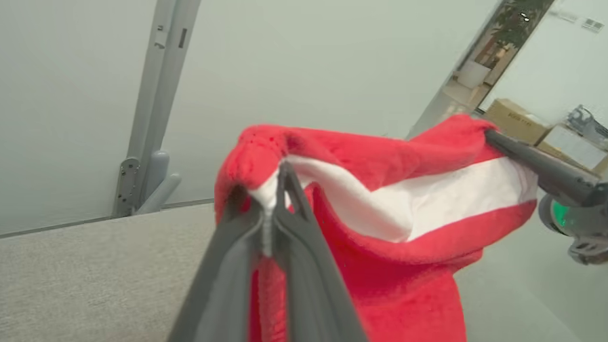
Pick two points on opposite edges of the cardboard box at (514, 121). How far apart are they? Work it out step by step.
Real span ≈ 48.5 cm
Opposite edges: (490, 106), (540, 138)
Span in pixels = sqrt((540 - 490)^2 + (138 - 106)^2) = 59 px
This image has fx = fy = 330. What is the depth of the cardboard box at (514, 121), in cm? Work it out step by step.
Depth = focal length * real span / span in pixels = 330 * 48.5 / 59 = 271.3 cm
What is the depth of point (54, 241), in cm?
28.7
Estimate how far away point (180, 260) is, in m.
0.314
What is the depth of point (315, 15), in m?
0.604
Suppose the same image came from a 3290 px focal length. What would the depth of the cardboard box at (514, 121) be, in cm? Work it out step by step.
Depth = focal length * real span / span in pixels = 3290 * 48.5 / 59 = 2704.5 cm
